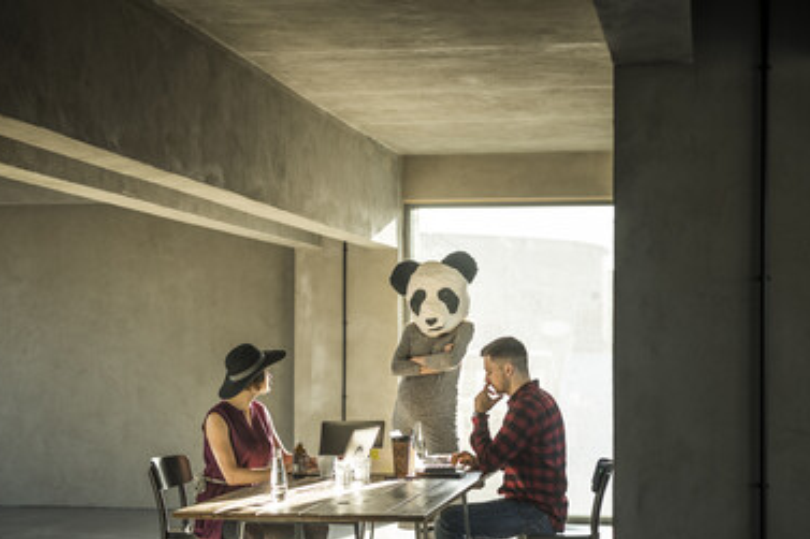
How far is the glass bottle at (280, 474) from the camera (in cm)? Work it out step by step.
Opposite edges: (276, 448), (280, 500)
True size ≈ 21.7 cm
Size in the image = √((280 - 276)² + (500 - 448)²) = 52 px
Focal length ≈ 1220 px
Depth = focal length × true size / size in the image = 1220 × 21.7 / 52 = 509.1 cm
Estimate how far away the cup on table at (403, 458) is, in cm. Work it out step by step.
Opposite edges: (401, 434), (403, 477)
True size ≈ 21.1 cm
Size in the image = √((403 - 401)² + (477 - 434)²) = 43 px
Depth = focal length × true size / size in the image = 1220 × 21.1 / 43 = 598.7 cm
